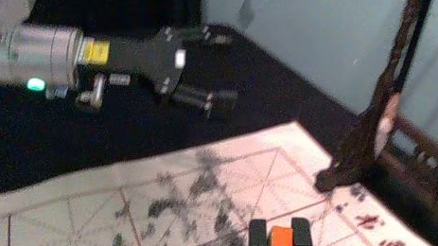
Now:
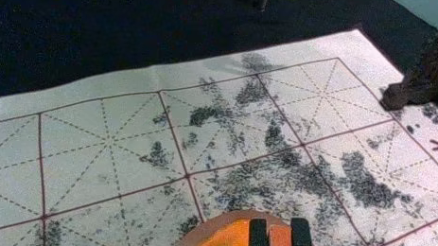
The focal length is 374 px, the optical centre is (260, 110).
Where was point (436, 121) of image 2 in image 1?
[361, 199]
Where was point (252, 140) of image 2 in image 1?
[203, 227]
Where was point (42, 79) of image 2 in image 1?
[12, 182]
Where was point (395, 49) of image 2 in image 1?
[327, 138]
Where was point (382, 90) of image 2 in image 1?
[315, 175]
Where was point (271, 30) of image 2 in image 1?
[220, 126]
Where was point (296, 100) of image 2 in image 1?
[242, 188]
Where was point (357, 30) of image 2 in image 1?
[294, 123]
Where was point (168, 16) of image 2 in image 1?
[130, 118]
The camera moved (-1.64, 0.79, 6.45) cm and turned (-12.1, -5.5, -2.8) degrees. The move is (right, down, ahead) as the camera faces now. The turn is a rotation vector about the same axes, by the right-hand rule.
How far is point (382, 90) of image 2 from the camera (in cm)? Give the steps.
Match in image 1: (315, 175)
Lens distortion: small
With the camera's turn undone = (315, 175) rotated by (12.1, 5.5, 2.8) degrees = (350, 99)
Parallax in x = 350 - 382 = -32 px
Pixels from centre = 350 - 260 = 90 px
Depth = (focal length * move right - pixels from centre * move ahead) / parallax = (374 * (-1.64) - 90 * 6.45) / (-32) = (-613.36 - 580.5) / (-32) = -1193.86 / (-32) = 37.3 cm
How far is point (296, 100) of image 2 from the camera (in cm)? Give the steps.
Match in image 1: (242, 188)
Lens distortion: small
With the camera's turn undone = (242, 188) rotated by (12.1, 5.5, 2.8) degrees = (276, 108)
Parallax in x = 276 - 296 = -20 px
Pixels from centre = 276 - 260 = 16 px
Depth = (focal length * move right - pixels from centre * move ahead) / parallax = (374 * (-1.64) - 16 * 6.45) / (-20) = (-613.36 - 103.2) / (-20) = -716.56 / (-20) = 35.8 cm
